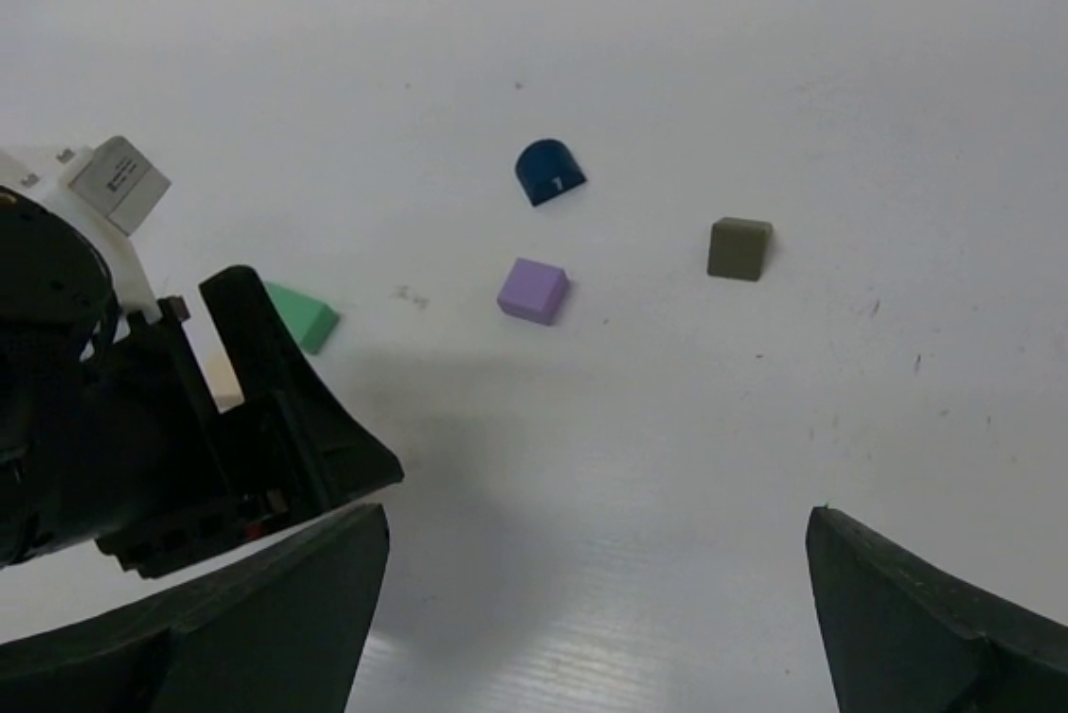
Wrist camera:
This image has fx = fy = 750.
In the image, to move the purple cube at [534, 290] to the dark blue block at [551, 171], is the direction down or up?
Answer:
Up
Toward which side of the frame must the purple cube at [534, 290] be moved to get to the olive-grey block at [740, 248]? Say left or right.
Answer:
Right
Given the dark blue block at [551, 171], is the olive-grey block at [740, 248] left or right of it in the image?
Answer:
Right
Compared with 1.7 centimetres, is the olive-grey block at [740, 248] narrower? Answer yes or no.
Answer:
No
